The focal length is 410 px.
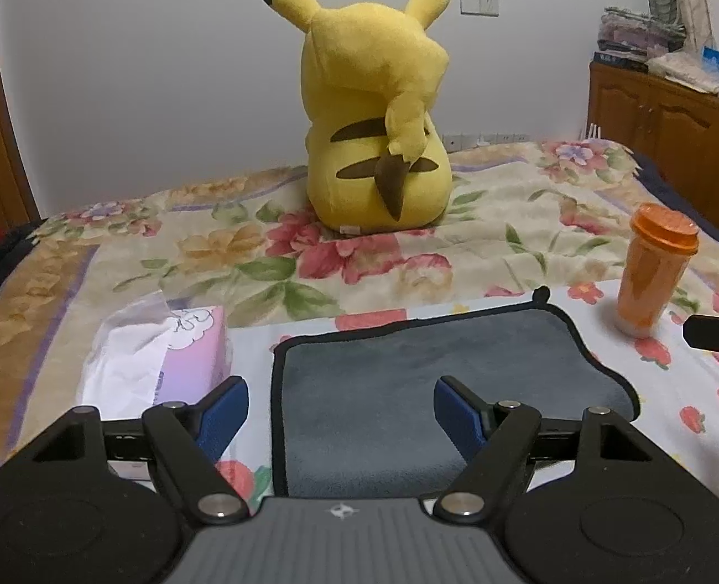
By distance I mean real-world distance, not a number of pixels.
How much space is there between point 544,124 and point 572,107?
0.585 feet

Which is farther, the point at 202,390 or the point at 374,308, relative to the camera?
the point at 374,308

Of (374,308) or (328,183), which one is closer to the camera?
(374,308)

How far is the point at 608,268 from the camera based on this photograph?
49.9 centimetres

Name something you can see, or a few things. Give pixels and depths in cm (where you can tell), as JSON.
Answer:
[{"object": "pink tissue box", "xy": [180, 354], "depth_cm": 29.7}, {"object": "wooden cabinet", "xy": [700, 128]}, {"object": "grey towel", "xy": [423, 376], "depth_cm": 33.9}, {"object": "orange lidded cup", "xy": [653, 269], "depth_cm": 32.4}, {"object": "big yellow plush", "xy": [376, 122], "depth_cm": 53.5}]

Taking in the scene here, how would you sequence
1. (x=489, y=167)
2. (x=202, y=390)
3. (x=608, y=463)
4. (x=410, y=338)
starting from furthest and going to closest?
1. (x=489, y=167)
2. (x=410, y=338)
3. (x=202, y=390)
4. (x=608, y=463)

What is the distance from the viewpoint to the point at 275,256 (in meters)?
0.55

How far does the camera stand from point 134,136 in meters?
1.31

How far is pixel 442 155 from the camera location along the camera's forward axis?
1.997ft

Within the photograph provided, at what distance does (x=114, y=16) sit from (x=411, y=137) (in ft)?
4.33

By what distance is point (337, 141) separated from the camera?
22.05 inches

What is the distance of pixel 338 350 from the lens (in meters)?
0.37

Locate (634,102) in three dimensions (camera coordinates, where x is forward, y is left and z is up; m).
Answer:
(1.240, -1.102, 0.750)

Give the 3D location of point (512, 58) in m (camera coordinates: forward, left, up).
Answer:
(1.390, -0.630, 0.939)

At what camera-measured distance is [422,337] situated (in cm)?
38.1

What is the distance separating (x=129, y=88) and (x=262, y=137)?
55.9cm

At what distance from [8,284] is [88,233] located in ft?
0.62

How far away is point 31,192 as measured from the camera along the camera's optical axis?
1.26 meters
